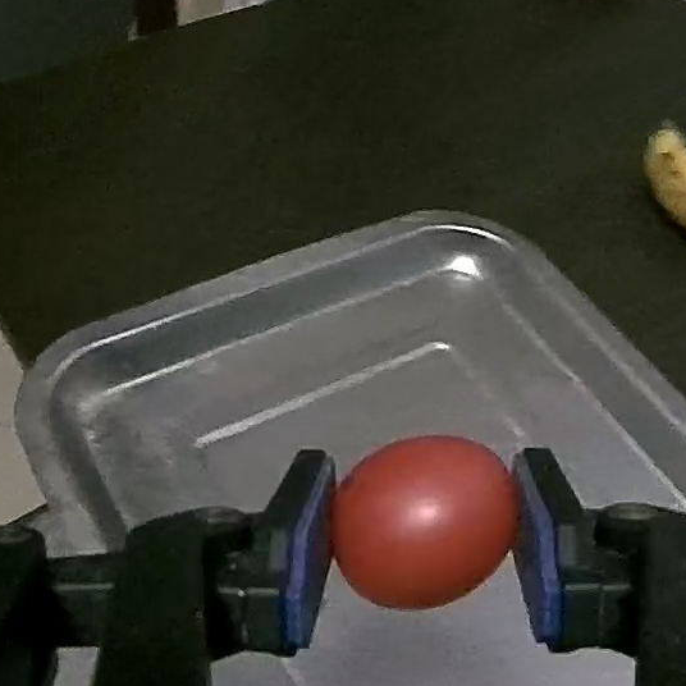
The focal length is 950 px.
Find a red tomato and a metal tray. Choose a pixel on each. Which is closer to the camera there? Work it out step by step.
Red tomato: at (426, 520), depth ≈ 14.3 cm
Metal tray: at (414, 312), depth ≈ 36.4 cm
Depths: 14.3 < 36.4
Answer: red tomato
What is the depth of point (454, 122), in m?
0.463
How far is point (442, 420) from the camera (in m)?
0.328
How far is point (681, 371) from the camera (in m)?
0.358
